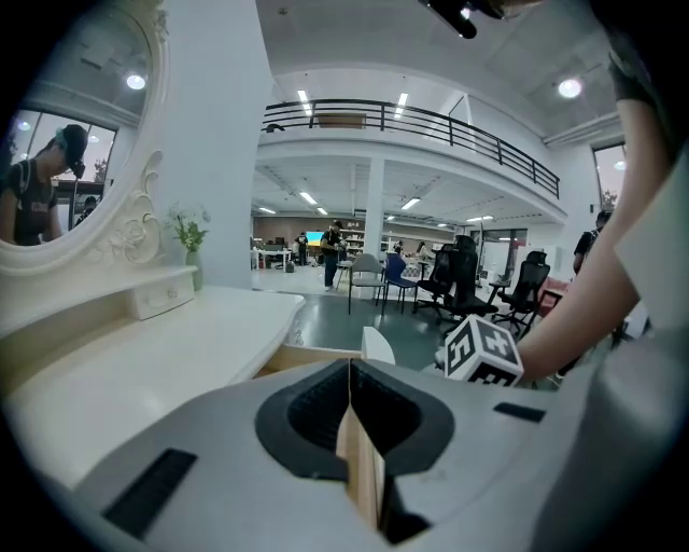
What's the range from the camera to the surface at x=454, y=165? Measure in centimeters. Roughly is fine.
224 cm.
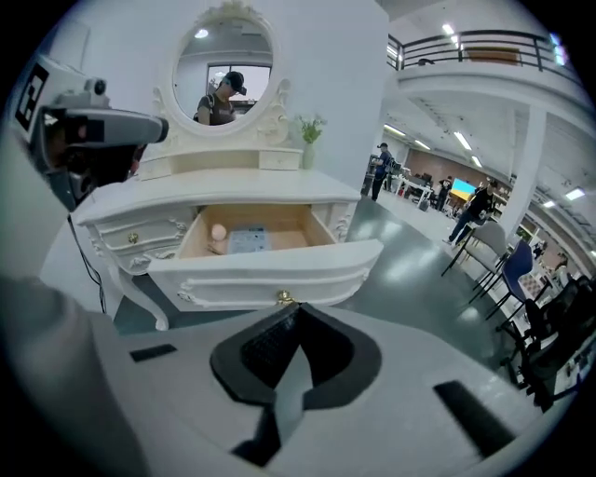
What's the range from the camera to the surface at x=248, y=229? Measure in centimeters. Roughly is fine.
42 cm.
